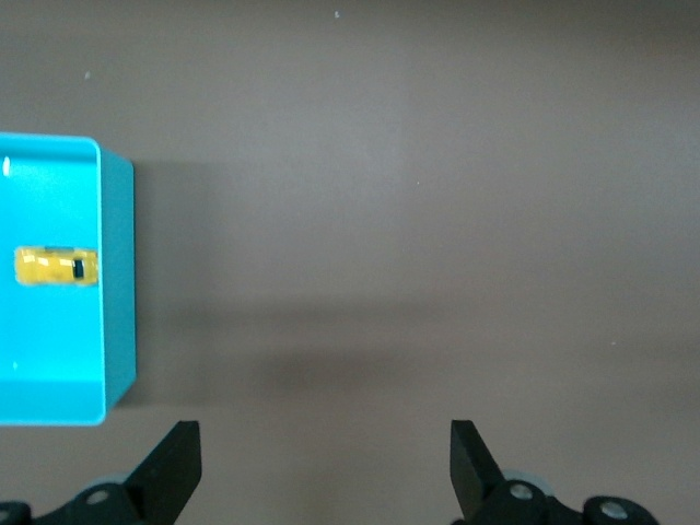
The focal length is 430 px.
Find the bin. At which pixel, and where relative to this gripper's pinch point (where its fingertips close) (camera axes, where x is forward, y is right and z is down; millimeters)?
[117,296], offset (336, -270, -27)

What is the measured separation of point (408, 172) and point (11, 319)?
0.551m

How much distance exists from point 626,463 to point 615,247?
13.14 inches

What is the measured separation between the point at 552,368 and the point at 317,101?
1.620 feet

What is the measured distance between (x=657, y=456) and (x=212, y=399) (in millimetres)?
671

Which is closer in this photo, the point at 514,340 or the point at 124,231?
the point at 124,231

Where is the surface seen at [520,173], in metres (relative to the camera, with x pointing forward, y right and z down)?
(0.566, 0.223, -0.126)

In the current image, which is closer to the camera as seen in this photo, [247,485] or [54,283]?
[54,283]

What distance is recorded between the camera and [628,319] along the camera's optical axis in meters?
0.607

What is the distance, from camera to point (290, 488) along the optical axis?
610mm

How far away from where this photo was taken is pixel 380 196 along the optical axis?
558mm

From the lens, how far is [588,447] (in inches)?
24.91

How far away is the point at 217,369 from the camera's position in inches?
22.73

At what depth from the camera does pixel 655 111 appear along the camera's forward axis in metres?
0.566

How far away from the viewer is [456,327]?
59.1cm

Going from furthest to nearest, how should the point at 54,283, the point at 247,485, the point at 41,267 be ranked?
the point at 247,485
the point at 54,283
the point at 41,267

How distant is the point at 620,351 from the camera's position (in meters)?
0.614

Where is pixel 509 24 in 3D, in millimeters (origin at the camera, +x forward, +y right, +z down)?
(537, 199, -310)
